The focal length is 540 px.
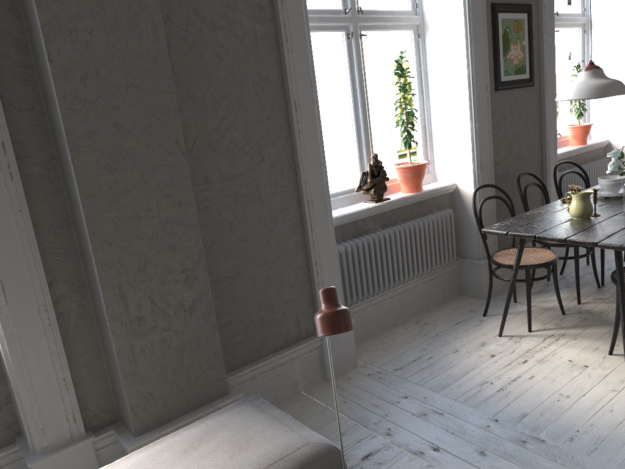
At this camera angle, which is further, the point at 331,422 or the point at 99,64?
the point at 331,422

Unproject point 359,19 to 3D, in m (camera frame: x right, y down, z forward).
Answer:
(0.16, -1.43, 3.61)

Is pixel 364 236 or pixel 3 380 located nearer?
pixel 3 380

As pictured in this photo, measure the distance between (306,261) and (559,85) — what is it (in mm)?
10849

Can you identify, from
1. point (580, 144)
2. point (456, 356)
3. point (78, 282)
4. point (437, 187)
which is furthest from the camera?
point (580, 144)

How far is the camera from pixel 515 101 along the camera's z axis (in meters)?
4.21

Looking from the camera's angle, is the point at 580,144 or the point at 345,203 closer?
the point at 345,203

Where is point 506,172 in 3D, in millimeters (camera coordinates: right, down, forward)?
(1340, -485, 4236)

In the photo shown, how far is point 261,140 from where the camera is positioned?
281 cm

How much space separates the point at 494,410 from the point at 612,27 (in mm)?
4367

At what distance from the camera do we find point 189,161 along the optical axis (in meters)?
2.57

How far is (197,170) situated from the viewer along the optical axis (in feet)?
8.54

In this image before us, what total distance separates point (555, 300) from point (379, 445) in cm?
207

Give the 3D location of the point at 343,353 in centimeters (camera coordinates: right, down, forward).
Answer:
(5, 72, 327)

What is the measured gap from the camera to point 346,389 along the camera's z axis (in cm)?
310

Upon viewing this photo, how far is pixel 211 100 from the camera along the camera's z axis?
2.61 metres

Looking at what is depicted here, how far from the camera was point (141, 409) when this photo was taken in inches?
92.4

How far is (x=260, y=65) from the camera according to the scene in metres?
2.76

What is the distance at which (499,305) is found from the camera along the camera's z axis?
158 inches

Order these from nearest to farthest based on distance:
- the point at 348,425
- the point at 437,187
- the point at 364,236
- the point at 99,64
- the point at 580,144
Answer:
1. the point at 99,64
2. the point at 348,425
3. the point at 364,236
4. the point at 437,187
5. the point at 580,144

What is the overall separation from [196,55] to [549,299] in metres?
2.99

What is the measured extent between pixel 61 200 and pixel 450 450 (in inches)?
79.4

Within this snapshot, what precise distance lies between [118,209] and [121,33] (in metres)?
0.69
